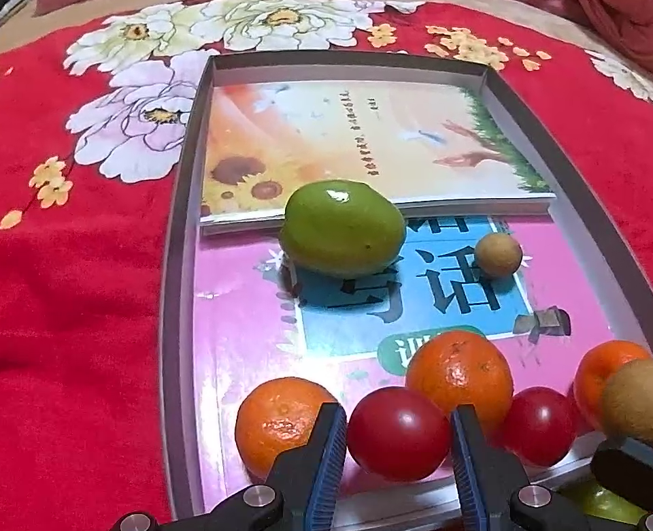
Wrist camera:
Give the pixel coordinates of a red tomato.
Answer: (398, 433)
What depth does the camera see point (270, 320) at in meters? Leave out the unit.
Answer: 0.181
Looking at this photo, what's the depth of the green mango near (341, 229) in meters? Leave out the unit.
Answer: 0.169
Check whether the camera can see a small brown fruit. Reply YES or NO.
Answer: YES
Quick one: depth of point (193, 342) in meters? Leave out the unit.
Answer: 0.172
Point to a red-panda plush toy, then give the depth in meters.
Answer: Not found
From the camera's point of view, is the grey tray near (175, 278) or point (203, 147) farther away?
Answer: point (203, 147)
